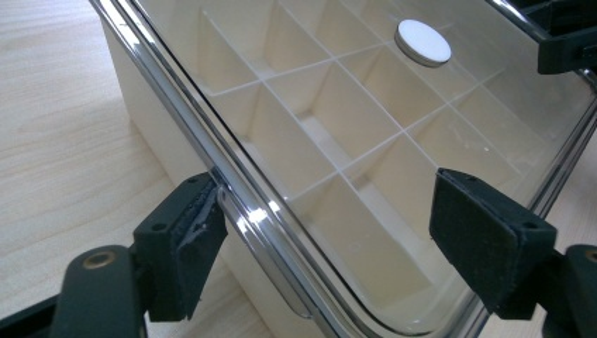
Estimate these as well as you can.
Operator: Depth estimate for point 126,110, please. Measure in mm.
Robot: The depth is 182 mm.
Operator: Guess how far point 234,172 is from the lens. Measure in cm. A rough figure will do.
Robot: Somewhere near 8 cm.
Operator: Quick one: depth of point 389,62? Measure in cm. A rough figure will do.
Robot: Maybe 23 cm.
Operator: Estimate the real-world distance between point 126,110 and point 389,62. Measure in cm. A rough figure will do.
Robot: That's roughly 18 cm.
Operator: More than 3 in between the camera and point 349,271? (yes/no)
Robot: yes
